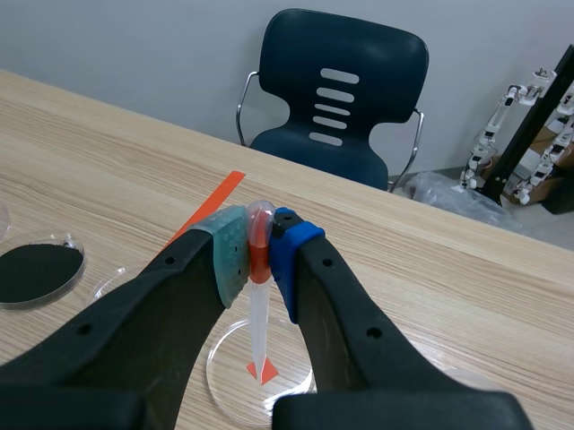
Which has the larger distance to the camera, pixel (x=249, y=270) or pixel (x=426, y=262)?
pixel (x=426, y=262)
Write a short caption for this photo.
A gripper holds a dropper-like tool above clear round dishes on a wooden table.
is the dropper at (x=260, y=309) closer than 300 mm to the camera
Write 1 for yes and 0 for no.
1
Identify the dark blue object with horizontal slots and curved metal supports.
It is a chair with a dark blue plastic seat and back.
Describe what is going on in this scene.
A black gripper with one pale green fingertip and one blue fingertip holds a dropper-like tool with a translucent tip over a light wooden table. Clear round dishes, a round dish that looks black inside and pieces of orange tape are on the table. A dark blue chair stands by the far edge, with white and black robotic-looking equipment off to the right.
Which has more distance from the camera: pixel (x=300, y=247) or pixel (x=300, y=31)?
pixel (x=300, y=31)
